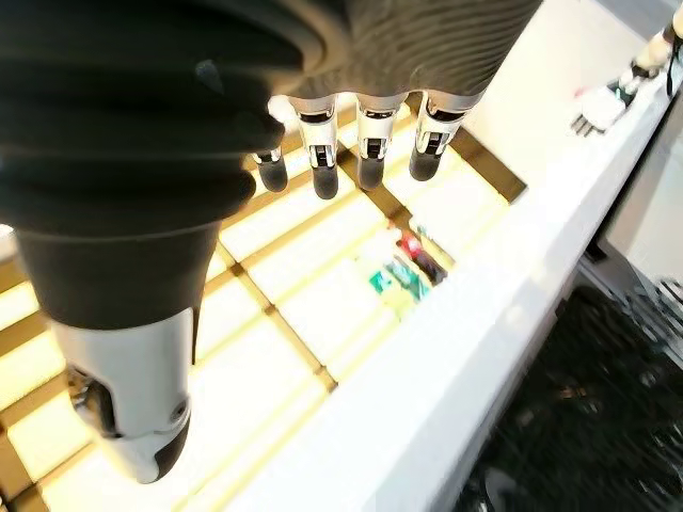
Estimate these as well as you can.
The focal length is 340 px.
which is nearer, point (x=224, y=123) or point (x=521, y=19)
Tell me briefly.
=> The closer one is point (x=521, y=19).
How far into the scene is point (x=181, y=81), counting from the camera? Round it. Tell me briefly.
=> Looks like 0.08 m.
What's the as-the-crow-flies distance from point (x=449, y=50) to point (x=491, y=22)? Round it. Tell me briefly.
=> approx 0.01 m
